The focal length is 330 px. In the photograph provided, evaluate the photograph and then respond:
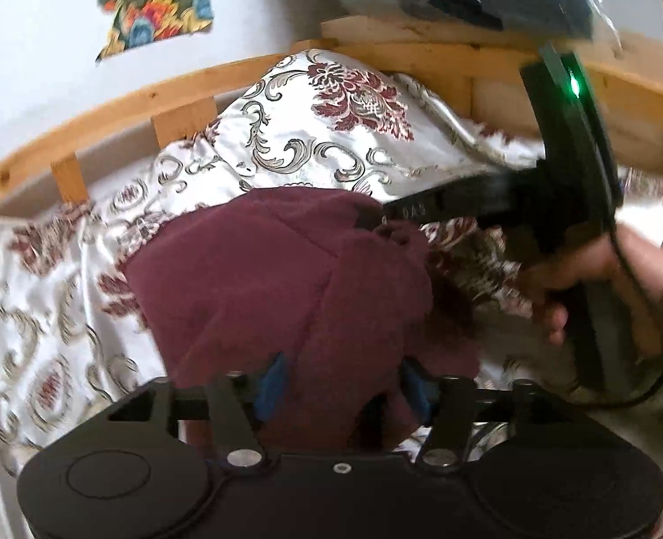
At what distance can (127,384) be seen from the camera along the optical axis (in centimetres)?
22.1

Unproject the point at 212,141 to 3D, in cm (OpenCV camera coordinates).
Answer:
(-17.5, -18.8, 44.4)

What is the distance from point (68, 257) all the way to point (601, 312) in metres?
0.53

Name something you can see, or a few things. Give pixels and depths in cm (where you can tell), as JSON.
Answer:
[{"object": "patterned satin bedspread", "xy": [63, 287], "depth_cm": 30.0}, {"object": "small maroon garment", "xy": [258, 277]}]

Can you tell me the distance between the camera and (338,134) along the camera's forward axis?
396mm

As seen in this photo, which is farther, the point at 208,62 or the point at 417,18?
the point at 208,62

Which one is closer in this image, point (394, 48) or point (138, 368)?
point (138, 368)

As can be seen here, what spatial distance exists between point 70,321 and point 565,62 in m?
0.44

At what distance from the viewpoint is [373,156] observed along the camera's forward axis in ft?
1.23

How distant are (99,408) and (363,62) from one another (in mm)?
646

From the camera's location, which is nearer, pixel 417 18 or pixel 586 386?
pixel 586 386

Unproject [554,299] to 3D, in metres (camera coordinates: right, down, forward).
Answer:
(0.121, 0.015, 0.152)

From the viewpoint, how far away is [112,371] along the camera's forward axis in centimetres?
22.4

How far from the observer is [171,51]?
466mm

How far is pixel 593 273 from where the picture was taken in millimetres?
127

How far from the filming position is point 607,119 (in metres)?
0.30

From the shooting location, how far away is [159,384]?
0.09m

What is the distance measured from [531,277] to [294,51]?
2.154 ft
